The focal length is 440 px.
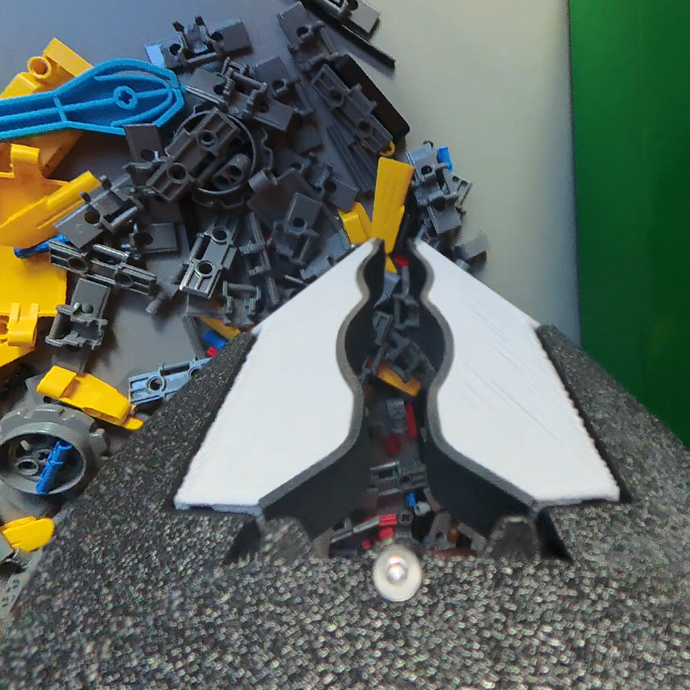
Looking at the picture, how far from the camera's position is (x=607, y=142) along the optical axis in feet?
0.515

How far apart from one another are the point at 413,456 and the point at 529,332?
5.24 inches

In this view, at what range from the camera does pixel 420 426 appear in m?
0.209

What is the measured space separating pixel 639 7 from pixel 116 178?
20.2 centimetres

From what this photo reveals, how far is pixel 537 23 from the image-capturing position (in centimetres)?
17.2

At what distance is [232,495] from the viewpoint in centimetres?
7.0

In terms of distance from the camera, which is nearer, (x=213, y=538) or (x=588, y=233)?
(x=213, y=538)

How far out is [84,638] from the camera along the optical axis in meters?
0.058

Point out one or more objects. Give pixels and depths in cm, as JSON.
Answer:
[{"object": "green bin", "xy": [672, 162], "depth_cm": 12.2}]

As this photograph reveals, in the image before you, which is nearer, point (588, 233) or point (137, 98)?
point (137, 98)

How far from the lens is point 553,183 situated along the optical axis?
190mm

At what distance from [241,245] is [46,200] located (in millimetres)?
68

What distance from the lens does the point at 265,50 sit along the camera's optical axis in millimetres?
171

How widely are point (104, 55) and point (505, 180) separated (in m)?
0.170

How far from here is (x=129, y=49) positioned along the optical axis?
16.9cm

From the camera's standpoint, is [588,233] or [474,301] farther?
[588,233]

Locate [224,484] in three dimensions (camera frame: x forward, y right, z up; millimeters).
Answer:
(71, -17, -20)

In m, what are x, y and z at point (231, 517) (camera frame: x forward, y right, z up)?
(0.067, -0.015, -0.023)
